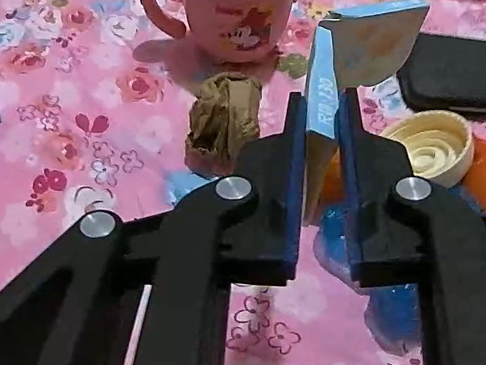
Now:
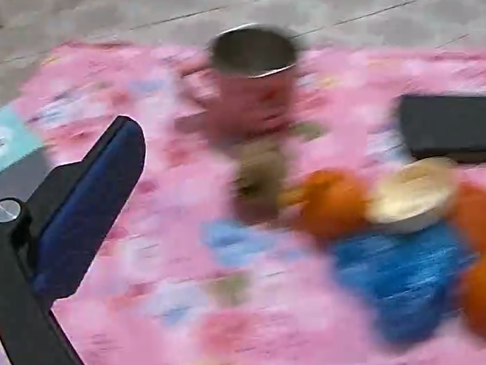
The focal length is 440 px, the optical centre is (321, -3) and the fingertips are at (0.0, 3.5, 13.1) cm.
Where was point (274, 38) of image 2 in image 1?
out of view
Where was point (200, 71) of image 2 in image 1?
out of view
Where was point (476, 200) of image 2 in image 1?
out of view
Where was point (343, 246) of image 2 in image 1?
[331, 213]
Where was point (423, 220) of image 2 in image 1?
[439, 181]
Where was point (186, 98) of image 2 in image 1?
[154, 19]
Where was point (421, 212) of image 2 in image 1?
[439, 172]
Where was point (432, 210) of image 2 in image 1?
[450, 171]
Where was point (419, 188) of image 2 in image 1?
[425, 143]
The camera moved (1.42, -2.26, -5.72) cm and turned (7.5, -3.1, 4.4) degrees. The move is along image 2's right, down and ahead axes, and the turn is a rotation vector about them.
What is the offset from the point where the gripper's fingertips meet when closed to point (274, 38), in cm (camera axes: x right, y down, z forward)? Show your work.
Match in image 1: out of view, so can't triangulate
Estimated depth: about 37.8 cm
Right of the camera = (x - centre x) * depth / focal length = (274 - 321) * 37.8 / 440 = -4.0 cm
Down from the camera = (y - centre y) * depth / focal length = (38 - (-3)) * 37.8 / 440 = 3.5 cm
From the fingertips = (right, down, depth) - fingertips = (-4.0, 3.5, 37.8) - (0.0, 3.5, 13.1) = (-4.0, 0.0, 24.7) cm
Between the fingers? no
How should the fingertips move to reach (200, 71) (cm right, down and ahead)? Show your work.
Match in image 1: out of view, so can't triangulate
Estimated depth: about 34.1 cm
Right of the camera: about -9.7 cm
Down from the camera: about 6.0 cm
From the fingertips = (right, down, depth) - fingertips = (-9.7, 6.0, 34.1) - (0.0, 3.5, 13.1) = (-9.7, 2.5, 21.0) cm
Between the fingers? no
